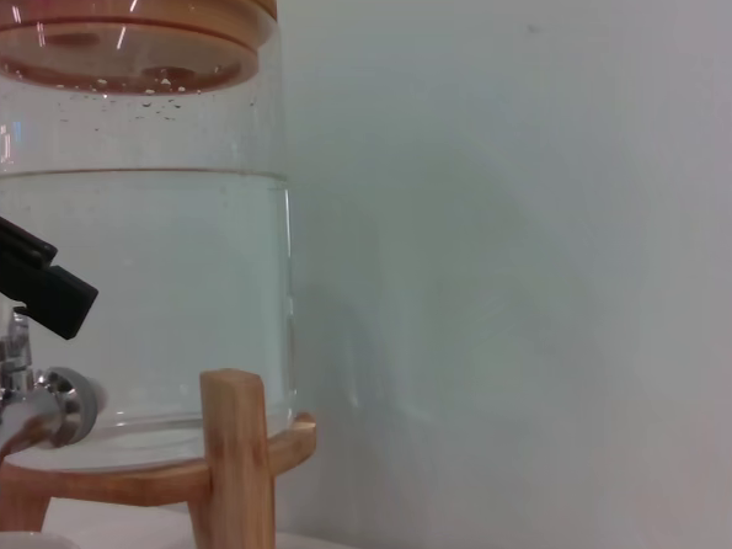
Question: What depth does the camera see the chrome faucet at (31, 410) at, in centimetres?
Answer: 29.8 cm

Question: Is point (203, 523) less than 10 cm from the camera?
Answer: No

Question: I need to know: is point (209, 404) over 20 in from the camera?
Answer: No

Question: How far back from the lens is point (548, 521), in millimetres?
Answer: 429 mm

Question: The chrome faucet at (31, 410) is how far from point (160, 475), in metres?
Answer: 0.058 m

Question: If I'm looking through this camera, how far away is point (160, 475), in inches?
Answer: 12.6 in

